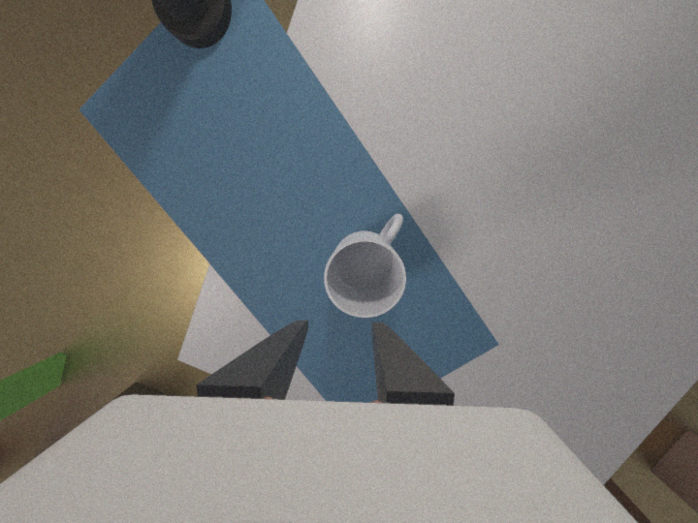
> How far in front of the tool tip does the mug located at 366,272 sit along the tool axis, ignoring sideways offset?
20.5 cm
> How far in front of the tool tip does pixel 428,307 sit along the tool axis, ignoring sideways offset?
20.9 cm
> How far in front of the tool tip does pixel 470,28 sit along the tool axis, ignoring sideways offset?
19.7 cm
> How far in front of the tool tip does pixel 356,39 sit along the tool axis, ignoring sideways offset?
19.9 cm
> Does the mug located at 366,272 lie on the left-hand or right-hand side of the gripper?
right
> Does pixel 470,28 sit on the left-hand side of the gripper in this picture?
no
